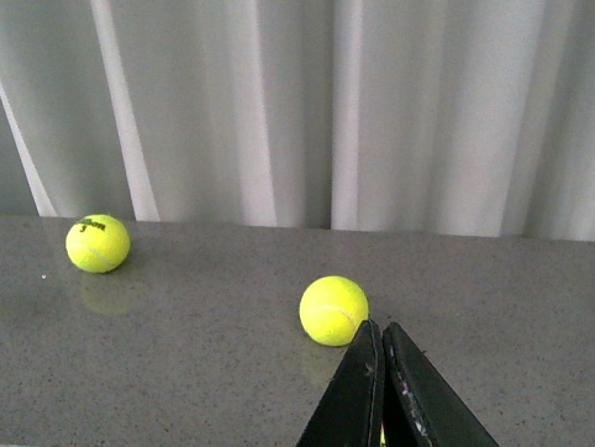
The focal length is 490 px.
the grey table at (575, 330) camera depth (mm) = 500
the point at (578, 427) depth estimate (mm) = 396
the grey table at (575, 330) → the point at (407, 231) length (mm) = 270
the point at (407, 231) camera depth (mm) = 711
the point at (388, 57) z distance from camera (mm) = 560
sensor-to-point at (521, 325) distance (mm) = 508
the point at (388, 57)–the point at (478, 130) distance (mm) = 146
